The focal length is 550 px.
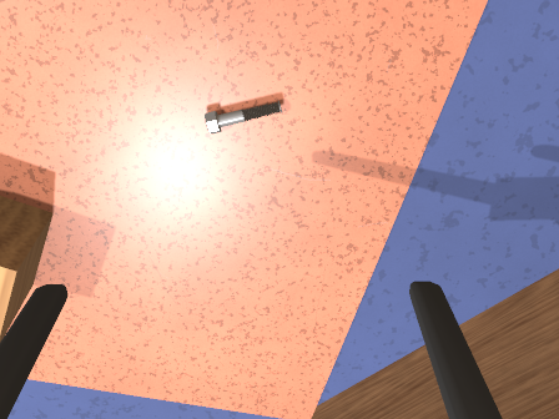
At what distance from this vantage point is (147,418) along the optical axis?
1.004 feet

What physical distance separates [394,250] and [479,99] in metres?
0.08

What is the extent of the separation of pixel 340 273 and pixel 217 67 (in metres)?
0.11

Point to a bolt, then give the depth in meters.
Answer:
[238,116], 0.212 meters

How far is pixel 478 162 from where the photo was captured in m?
0.23

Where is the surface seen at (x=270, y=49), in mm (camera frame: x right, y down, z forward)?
(-3, -60, 206)

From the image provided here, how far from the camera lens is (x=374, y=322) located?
277mm

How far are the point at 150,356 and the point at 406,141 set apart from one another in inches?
6.47

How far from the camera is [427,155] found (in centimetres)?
23.2

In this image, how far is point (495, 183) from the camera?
0.788 ft

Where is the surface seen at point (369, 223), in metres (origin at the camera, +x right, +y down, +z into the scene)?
(0.040, 0.006, 0.246)

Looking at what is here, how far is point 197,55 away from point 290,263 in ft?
0.34

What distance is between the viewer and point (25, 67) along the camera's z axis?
206mm

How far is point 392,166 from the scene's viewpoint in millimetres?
232

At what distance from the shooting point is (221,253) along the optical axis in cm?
25.1
